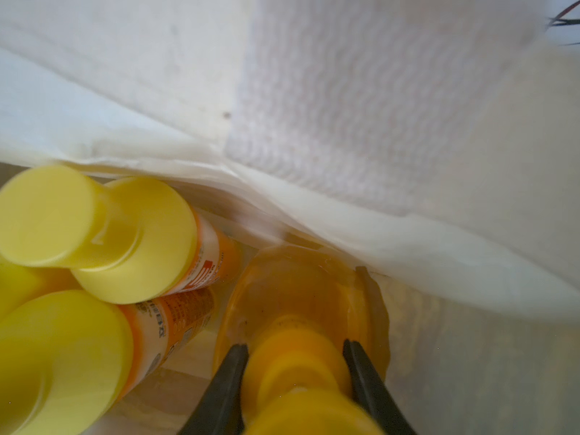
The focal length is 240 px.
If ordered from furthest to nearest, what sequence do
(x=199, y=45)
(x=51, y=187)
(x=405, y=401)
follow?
(x=405, y=401)
(x=51, y=187)
(x=199, y=45)

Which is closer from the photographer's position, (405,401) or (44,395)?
(44,395)

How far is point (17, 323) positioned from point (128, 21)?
0.348 ft

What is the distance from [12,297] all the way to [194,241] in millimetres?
73

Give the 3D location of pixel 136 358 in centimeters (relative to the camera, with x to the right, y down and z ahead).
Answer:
(-7.2, 6.1, 11.6)

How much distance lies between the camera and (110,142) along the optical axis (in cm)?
6.7

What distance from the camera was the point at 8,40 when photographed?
0.047m

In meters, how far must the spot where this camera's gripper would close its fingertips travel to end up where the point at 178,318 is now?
0.104

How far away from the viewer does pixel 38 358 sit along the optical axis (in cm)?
8.3

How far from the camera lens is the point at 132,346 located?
11.1 cm

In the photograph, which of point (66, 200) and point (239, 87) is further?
point (66, 200)

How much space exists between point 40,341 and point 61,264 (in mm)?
38

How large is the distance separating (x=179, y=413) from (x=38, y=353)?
0.203 metres

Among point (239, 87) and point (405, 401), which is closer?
point (239, 87)

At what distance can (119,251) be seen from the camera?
8.6 centimetres

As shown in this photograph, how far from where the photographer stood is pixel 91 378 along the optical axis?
0.093 m

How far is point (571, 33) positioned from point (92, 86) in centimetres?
44.2

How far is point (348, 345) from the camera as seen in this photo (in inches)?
3.57

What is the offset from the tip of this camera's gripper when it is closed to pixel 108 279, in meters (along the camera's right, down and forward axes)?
(-0.073, -0.028, 0.001)

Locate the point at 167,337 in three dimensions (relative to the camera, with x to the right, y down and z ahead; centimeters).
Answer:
(-7.3, 6.7, 14.8)

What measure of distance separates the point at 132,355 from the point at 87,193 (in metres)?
0.079

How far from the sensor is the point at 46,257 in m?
0.067

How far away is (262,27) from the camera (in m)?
0.041

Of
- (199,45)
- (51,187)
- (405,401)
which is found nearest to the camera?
(199,45)

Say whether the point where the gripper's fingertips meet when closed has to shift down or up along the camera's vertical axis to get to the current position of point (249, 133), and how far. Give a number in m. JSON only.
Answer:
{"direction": "up", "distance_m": 0.065}

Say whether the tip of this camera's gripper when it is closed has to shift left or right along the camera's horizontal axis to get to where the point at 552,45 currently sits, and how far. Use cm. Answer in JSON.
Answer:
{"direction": "right", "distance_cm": 30.0}

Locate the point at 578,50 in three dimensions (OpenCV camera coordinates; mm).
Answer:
(333, -180, 273)
